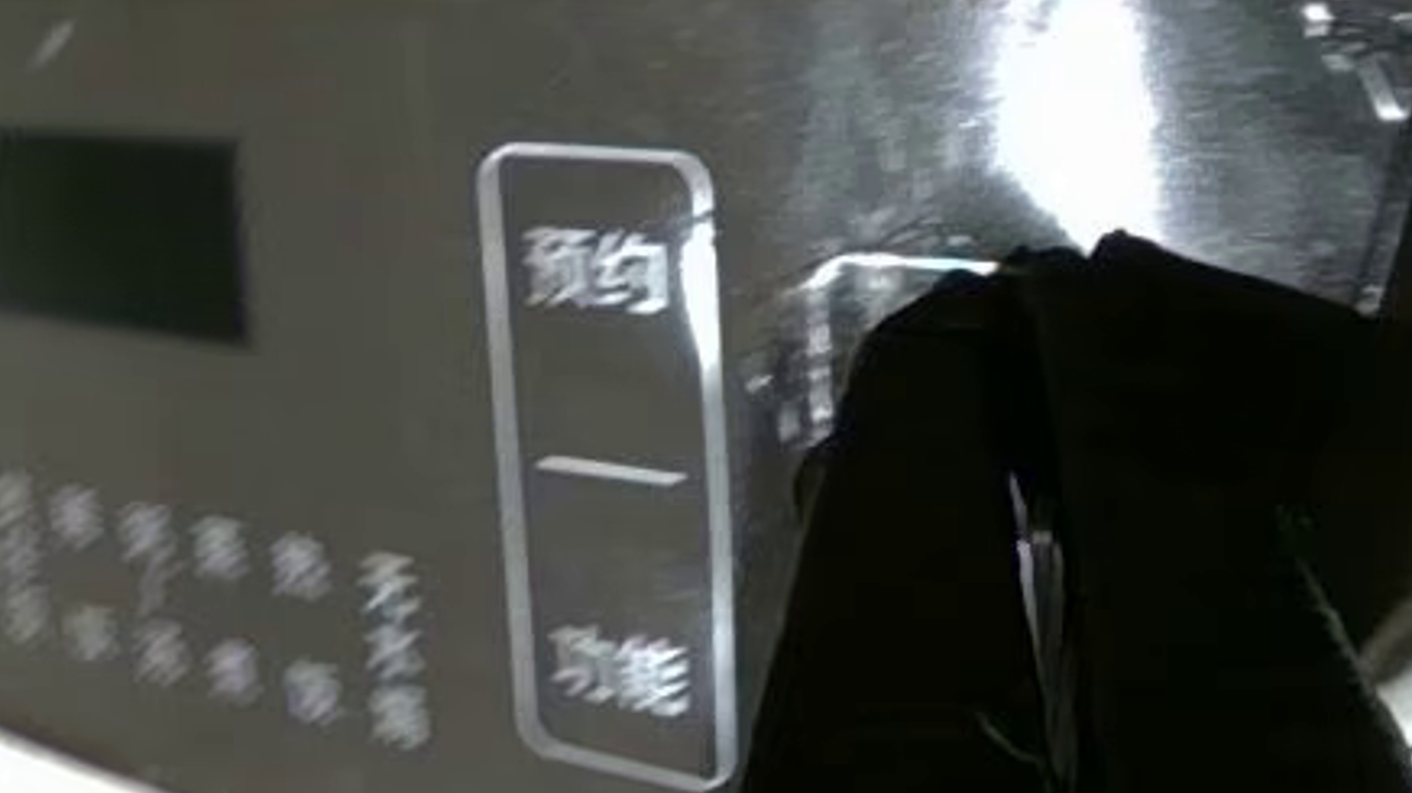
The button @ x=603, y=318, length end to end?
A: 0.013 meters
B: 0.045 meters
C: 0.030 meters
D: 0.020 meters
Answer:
B
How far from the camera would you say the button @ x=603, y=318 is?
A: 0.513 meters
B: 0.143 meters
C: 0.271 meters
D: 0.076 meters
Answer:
B
